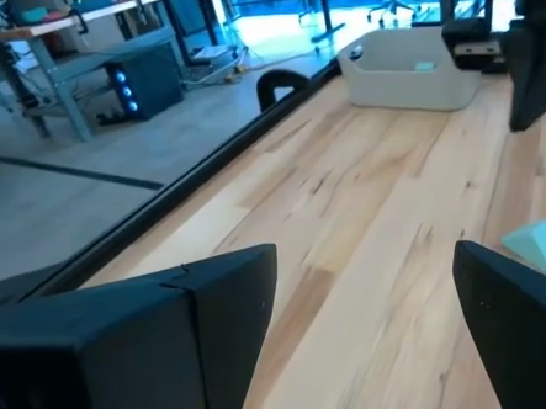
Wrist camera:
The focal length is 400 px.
Euclidean distance, fingertips → the turquoise block at (540,242)? -> About 0.235 m
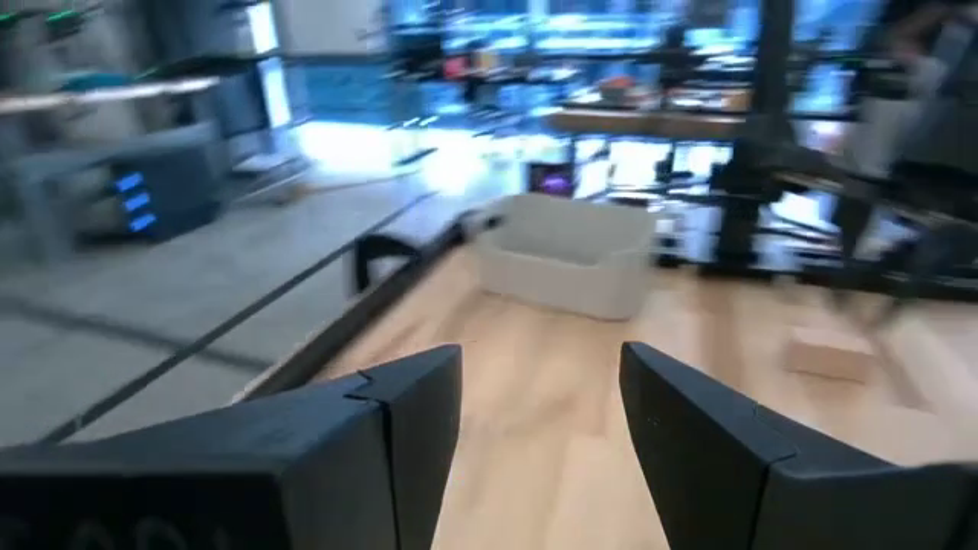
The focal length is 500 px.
Euclidean distance, fingertips → the pale wood block at (830,353)? -> About 0.414 m
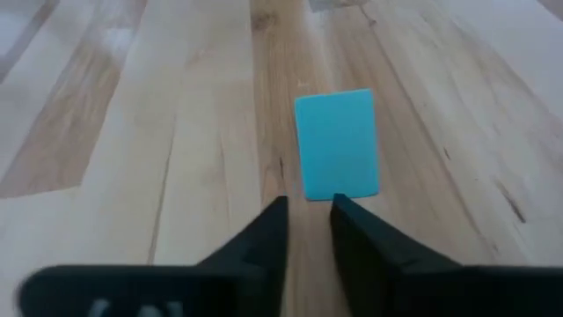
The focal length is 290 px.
Euclidean distance, fingertips → the turquoise block at (335,115)? -> About 0.037 m
